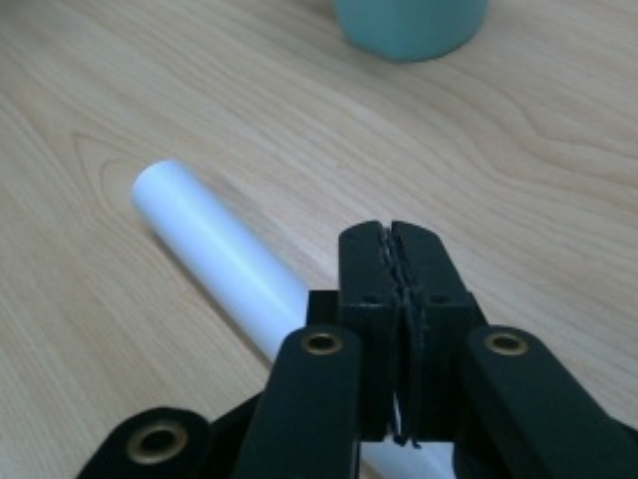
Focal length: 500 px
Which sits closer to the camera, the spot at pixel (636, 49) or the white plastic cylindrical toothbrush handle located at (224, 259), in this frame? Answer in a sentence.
For the spot at pixel (636, 49) versus the white plastic cylindrical toothbrush handle located at (224, 259), closer to the camera is the white plastic cylindrical toothbrush handle located at (224, 259).

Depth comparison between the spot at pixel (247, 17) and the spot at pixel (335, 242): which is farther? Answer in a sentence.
Of the spot at pixel (247, 17) and the spot at pixel (335, 242), the one sitting further away is the spot at pixel (247, 17).

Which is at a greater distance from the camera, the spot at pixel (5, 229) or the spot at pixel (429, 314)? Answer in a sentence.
Of the spot at pixel (5, 229) and the spot at pixel (429, 314), the more distant from the viewpoint is the spot at pixel (5, 229).

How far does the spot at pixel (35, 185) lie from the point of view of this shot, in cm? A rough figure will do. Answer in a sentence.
Measured from the camera, the spot at pixel (35, 185) is 23 cm away.

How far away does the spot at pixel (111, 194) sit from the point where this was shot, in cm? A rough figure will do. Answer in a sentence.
From the viewpoint of this photo, the spot at pixel (111, 194) is 22 cm away.

